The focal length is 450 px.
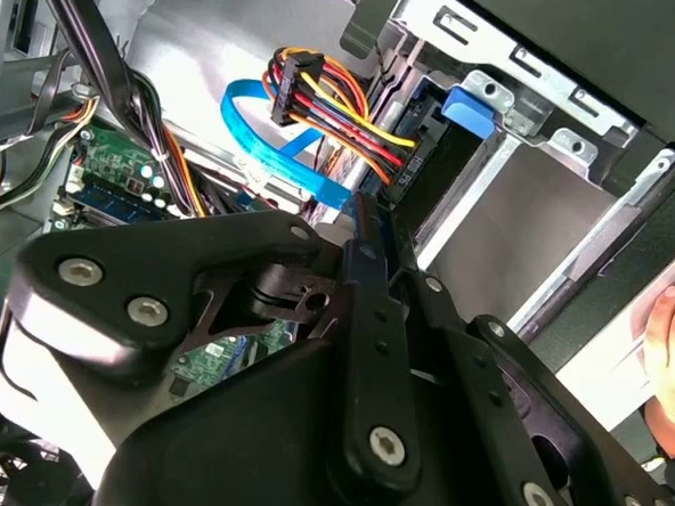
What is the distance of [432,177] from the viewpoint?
0.520 feet

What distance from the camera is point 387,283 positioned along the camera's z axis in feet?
0.364

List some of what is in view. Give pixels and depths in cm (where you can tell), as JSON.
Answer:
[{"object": "blue data cable", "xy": [267, 152]}, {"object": "drive cage", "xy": [514, 203], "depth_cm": 24.9}]

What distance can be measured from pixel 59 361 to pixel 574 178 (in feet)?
0.681

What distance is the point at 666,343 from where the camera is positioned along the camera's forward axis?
34.4 centimetres

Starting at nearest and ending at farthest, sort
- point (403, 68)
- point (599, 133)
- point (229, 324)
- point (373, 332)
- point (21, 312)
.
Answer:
1. point (21, 312)
2. point (373, 332)
3. point (229, 324)
4. point (599, 133)
5. point (403, 68)

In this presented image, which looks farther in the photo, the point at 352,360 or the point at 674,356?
the point at 674,356

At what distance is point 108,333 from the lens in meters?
0.067

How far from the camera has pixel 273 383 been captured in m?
0.078

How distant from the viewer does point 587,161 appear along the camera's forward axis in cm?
14.8

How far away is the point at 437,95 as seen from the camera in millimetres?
150

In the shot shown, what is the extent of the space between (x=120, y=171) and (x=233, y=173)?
9.1 centimetres

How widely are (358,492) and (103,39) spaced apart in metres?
0.181

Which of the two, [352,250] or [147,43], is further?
[147,43]

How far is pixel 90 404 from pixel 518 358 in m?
0.094

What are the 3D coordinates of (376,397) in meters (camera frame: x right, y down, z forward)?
(0.006, 0.024, 0.074)

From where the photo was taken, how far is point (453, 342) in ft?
0.325

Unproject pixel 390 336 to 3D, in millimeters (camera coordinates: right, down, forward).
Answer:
(11, 17, 91)
